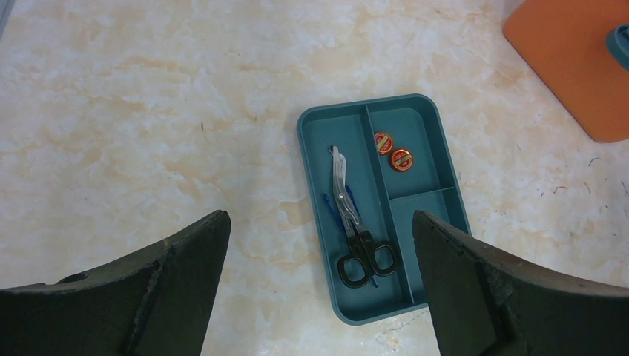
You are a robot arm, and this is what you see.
Q1. On which side, left or right, of the fingers is the teal tray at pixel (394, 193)?
A1. right

Q2. Robot, how far forward along the gripper's axis is the scissors from your fingertips (meters)? Leave out the unit.
A2. 0.072

Q3. tcp to the teal tray along the approach axis, how far
I need it in meters. Leave out the unit.
A3. 0.132

Q4. Please report the left/right offset of the scissors from the gripper. I need it in meters.
A4. 0.044 right

